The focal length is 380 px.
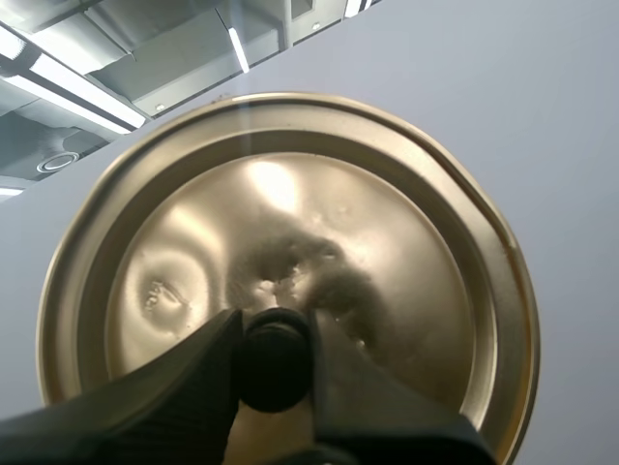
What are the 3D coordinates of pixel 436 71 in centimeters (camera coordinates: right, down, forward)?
(10.8, -14.2, 33.5)

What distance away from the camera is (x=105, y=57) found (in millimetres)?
2209

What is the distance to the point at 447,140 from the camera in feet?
1.094

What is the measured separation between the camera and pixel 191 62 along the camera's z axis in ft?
9.042

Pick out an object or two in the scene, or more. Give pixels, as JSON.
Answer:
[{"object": "lid", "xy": [387, 243]}]

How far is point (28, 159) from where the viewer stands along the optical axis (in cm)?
300.9

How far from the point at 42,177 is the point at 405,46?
12.977 feet

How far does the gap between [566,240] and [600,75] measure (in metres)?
0.152

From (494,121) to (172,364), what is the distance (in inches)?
13.38

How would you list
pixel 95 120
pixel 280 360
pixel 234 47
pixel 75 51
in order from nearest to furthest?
pixel 280 360 → pixel 75 51 → pixel 95 120 → pixel 234 47

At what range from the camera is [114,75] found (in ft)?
7.946

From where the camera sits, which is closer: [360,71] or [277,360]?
[277,360]

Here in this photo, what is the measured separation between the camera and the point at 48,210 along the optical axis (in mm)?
344

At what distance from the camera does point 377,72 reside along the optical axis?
336 mm

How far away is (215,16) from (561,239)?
101.77 inches

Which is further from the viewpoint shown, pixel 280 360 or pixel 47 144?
pixel 47 144

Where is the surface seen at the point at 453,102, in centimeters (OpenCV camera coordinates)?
(12.3, -11.4, 33.4)

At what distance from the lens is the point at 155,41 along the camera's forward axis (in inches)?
90.31
